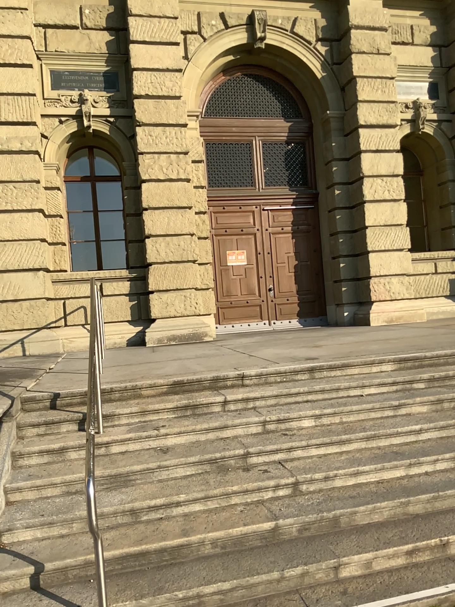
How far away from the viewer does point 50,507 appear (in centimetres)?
323

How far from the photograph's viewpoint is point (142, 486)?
133 inches

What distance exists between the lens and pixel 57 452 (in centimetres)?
368

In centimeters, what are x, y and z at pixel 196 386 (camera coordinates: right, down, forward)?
(-26, 79, 445)

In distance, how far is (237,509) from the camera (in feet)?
10.6

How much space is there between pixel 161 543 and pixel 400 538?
1.46 metres

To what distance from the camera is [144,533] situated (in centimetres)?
303

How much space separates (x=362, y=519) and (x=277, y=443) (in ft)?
2.79

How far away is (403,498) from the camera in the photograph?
11.2ft

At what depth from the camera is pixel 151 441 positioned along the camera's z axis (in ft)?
12.5

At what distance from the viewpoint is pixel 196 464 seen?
361 centimetres

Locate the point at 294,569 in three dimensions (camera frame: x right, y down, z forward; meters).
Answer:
(0.38, 1.54, 2.83)

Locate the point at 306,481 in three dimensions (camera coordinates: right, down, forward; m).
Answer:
(0.55, 1.28, 3.49)

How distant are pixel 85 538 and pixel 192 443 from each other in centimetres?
105

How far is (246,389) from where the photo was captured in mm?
4500

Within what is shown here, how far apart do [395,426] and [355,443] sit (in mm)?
478
